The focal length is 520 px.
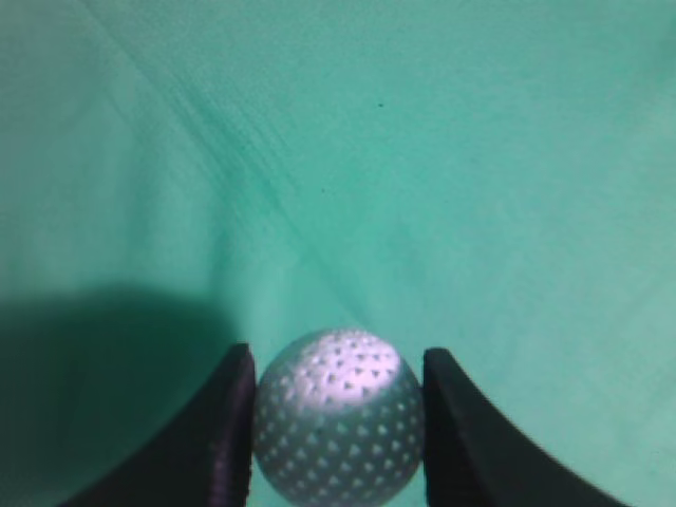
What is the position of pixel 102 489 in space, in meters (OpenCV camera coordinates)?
(-0.029, 0.031, 0.064)

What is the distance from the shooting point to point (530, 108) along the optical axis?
0.683 ft

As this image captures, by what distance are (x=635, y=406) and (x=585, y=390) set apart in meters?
0.020

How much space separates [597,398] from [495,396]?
39mm

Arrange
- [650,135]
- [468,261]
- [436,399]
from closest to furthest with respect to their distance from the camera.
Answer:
[436,399] → [468,261] → [650,135]

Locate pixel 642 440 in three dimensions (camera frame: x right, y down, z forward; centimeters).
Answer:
(11.0, 7.5, 19.1)

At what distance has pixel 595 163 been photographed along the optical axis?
0.683 feet

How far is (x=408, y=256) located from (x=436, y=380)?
91 millimetres

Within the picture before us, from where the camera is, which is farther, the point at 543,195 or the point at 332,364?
the point at 543,195

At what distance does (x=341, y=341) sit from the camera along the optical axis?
11.8 centimetres

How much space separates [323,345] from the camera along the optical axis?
0.116 metres

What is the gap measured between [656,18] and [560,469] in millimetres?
224

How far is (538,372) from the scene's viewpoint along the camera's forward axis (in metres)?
0.190

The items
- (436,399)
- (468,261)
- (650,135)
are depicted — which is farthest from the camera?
(650,135)

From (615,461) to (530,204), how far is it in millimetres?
98

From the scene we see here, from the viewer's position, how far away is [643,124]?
21.5 centimetres

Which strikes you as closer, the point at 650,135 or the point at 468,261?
the point at 468,261

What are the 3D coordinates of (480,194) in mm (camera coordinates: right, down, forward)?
(53, -15, 197)

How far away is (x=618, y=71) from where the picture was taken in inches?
8.59

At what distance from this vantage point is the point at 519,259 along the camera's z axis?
0.196 m

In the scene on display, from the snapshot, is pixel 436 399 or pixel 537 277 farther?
pixel 537 277

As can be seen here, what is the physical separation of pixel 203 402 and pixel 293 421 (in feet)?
0.074

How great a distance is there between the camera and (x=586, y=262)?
20.0 cm
